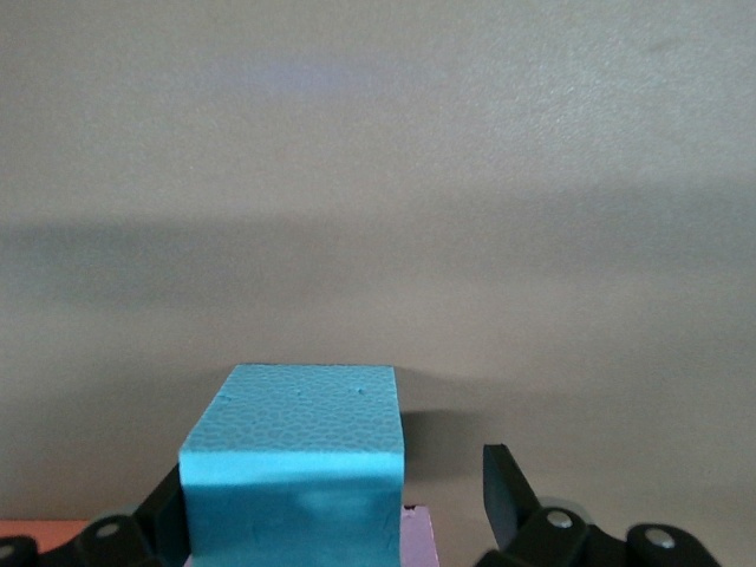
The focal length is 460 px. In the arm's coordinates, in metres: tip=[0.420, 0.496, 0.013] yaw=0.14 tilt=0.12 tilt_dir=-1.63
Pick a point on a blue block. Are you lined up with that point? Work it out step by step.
Blue block: pixel (292, 457)
Spot straight below the gripper: (350, 451)
Gap right in the image ≈ -0.012 m
Gap up in the image ≈ 0.026 m
Image right, in the arm's axes = (cos(yaw), sin(yaw)) = (cos(0.14), sin(0.14)) = (0.990, 0.140)
Image up, in the arm's axes = (-sin(yaw), cos(yaw)) = (-0.140, 0.990)
Move = gap right · image right + gap up · image up = -0.012 · (0.990, 0.140) + 0.026 · (-0.140, 0.990) = (-0.016, 0.024) m
Target = tip + move = (0.420, 0.496) + (-0.016, 0.024) = (0.404, 0.520) m
Length of the move = √((-0.016)² + 0.024²) = 0.029 m
Lined up (within 0.02 m)? 0.029 ≥ 0.02, so no
